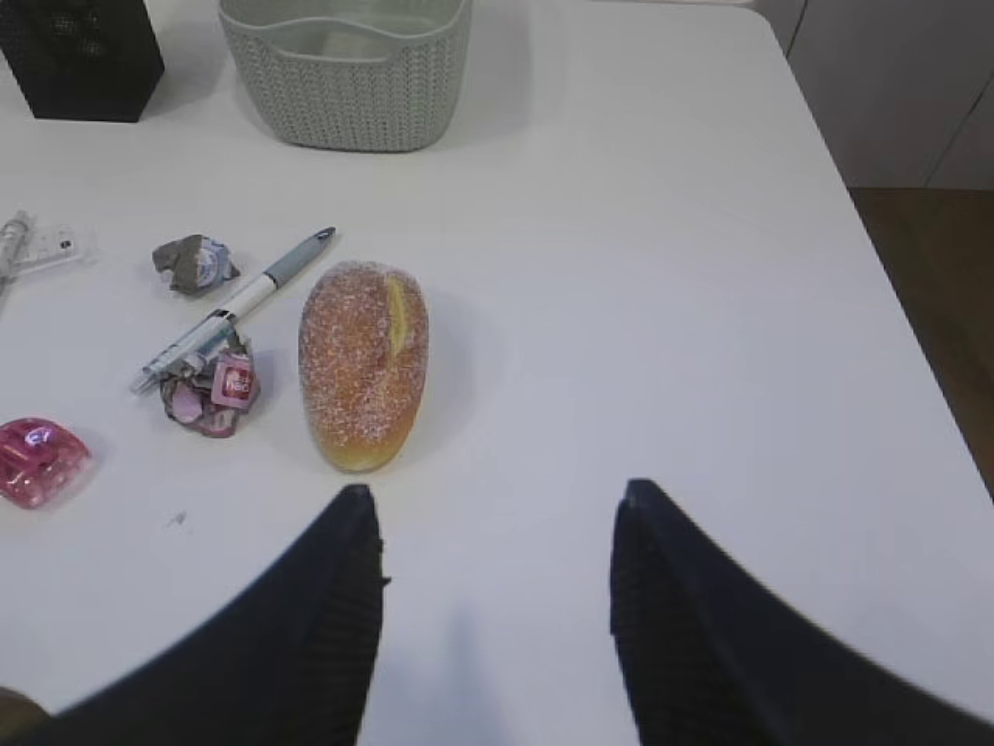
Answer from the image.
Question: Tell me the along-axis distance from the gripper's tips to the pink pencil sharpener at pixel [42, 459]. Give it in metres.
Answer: about 0.202 m

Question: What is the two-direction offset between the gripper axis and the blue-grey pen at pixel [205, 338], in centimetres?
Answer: left: 14.8 cm; down: 9.3 cm

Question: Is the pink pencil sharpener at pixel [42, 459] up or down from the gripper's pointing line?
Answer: down

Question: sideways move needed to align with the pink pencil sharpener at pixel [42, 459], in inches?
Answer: left: 7.9 in

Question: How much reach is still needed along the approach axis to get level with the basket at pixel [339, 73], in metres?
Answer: about 0.393 m

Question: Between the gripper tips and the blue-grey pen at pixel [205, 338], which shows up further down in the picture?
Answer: the gripper tips

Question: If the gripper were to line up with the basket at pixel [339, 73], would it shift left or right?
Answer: left

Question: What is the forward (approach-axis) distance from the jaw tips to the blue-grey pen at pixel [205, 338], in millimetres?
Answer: about 278 mm

